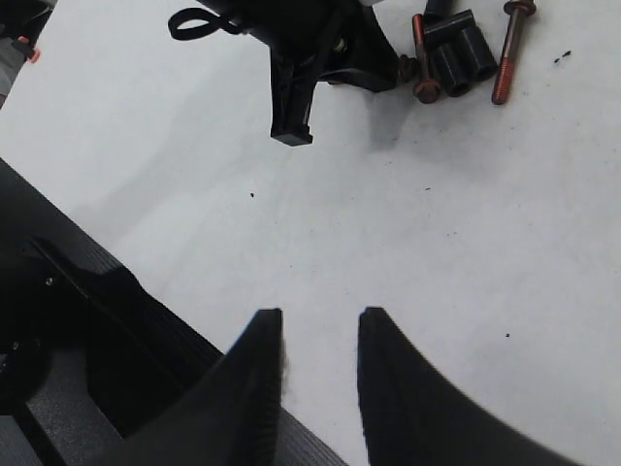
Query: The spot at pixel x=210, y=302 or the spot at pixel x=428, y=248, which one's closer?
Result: spot at pixel x=428, y=248
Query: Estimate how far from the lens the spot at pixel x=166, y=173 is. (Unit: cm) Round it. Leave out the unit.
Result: 46
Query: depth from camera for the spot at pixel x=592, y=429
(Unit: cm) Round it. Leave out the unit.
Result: 26
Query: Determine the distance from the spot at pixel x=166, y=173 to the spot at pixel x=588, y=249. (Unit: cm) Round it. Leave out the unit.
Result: 36
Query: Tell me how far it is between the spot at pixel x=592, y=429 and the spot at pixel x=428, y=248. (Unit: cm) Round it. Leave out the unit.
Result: 13
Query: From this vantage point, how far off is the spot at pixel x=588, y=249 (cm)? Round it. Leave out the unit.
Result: 28
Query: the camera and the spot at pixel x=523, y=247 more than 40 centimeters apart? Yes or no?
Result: no
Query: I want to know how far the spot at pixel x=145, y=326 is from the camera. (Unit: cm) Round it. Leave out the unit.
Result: 42
